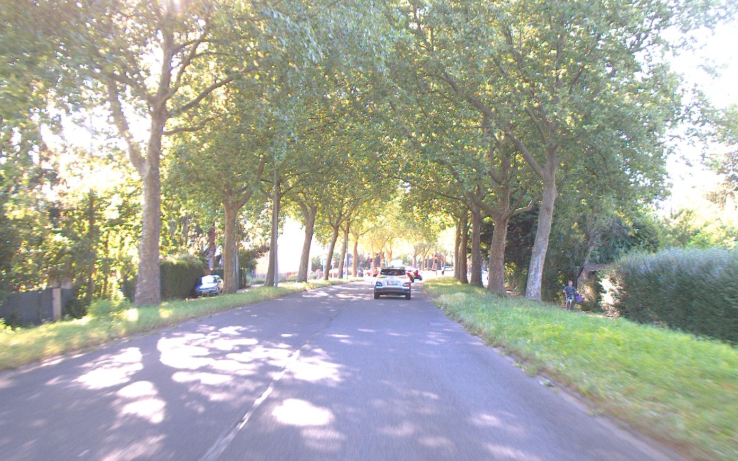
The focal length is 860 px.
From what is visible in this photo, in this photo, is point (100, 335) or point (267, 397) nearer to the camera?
point (267, 397)

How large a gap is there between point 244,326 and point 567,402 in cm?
1291

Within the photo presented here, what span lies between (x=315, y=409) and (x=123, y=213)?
31100 millimetres

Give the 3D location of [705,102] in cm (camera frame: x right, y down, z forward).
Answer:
(1334, -484, 3396)

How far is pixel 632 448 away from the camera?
23.7 ft

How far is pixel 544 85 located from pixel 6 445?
32294mm

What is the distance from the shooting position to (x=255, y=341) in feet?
57.3

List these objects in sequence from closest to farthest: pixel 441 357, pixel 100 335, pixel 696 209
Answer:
1. pixel 441 357
2. pixel 100 335
3. pixel 696 209

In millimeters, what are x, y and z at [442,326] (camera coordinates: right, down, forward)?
(1998, 2479, 23128)

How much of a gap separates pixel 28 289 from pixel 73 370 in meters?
23.5

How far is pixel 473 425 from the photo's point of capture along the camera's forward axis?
8208 mm

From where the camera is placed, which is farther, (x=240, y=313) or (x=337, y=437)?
(x=240, y=313)

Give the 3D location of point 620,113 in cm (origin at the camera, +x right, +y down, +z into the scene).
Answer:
(877, -391, 2995)

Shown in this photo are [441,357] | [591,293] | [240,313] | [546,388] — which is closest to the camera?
[546,388]

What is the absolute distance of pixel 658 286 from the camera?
3189 cm

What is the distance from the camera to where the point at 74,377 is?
1153cm

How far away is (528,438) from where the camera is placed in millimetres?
7654

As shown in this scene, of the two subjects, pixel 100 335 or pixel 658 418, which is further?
pixel 100 335

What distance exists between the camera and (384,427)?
319 inches

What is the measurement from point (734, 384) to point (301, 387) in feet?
17.1

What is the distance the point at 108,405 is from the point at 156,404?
0.52 m

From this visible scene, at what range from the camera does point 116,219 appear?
37.2 metres

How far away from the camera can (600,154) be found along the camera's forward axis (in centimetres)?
3853
